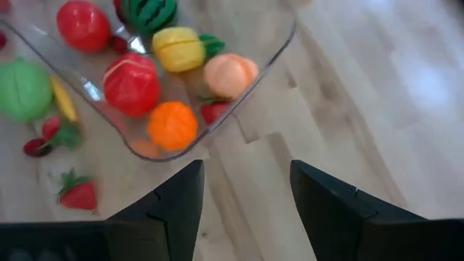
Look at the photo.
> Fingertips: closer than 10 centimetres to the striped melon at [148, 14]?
No.
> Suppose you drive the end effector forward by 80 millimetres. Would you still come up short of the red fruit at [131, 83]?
Yes.
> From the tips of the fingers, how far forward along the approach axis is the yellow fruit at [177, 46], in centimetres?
About 16.7 centimetres.
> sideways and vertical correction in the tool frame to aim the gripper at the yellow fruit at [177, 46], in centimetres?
Left: 6.7 centimetres / up: 5.0 centimetres.
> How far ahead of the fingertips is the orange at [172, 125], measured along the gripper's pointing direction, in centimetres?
About 12.6 centimetres.
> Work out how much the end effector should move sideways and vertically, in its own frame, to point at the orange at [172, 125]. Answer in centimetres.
Left: 6.9 centimetres / down: 2.3 centimetres.
